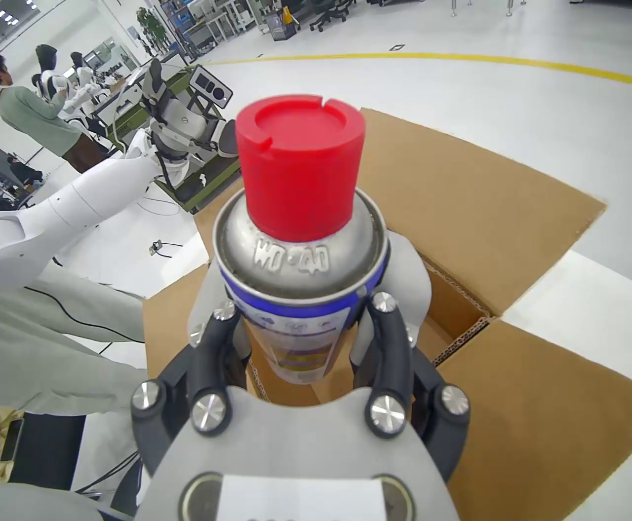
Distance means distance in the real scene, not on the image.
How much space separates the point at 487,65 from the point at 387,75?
2.577 ft

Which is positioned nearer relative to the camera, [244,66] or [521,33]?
[521,33]

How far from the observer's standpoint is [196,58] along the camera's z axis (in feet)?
15.037

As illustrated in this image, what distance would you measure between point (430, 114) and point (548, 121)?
0.676 meters

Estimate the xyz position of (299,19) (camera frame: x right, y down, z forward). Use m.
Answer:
(-0.125, -3.837, 3.596)

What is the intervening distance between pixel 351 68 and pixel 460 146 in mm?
2743

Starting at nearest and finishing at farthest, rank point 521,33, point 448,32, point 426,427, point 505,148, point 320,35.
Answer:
1. point 426,427
2. point 505,148
3. point 521,33
4. point 448,32
5. point 320,35

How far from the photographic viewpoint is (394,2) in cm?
285.7

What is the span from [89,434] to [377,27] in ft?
14.610

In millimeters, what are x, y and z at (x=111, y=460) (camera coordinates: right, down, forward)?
(-869, 924, 947)

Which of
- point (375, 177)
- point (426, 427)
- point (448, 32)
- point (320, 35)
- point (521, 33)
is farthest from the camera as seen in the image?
point (320, 35)

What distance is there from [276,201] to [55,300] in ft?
2.605

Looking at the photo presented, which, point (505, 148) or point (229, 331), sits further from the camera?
point (505, 148)

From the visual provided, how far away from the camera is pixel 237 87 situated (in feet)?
10.005

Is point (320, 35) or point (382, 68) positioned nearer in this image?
point (382, 68)

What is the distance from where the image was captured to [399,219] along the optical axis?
27.4 centimetres

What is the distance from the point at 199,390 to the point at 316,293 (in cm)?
4.3

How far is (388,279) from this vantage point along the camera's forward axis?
92mm

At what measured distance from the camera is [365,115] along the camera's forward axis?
335mm

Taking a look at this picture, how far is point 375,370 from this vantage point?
71mm

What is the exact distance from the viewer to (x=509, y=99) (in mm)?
1361

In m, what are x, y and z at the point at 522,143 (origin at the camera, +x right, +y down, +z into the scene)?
(1.174, -0.598, 1.174)

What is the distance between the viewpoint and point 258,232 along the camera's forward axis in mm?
77
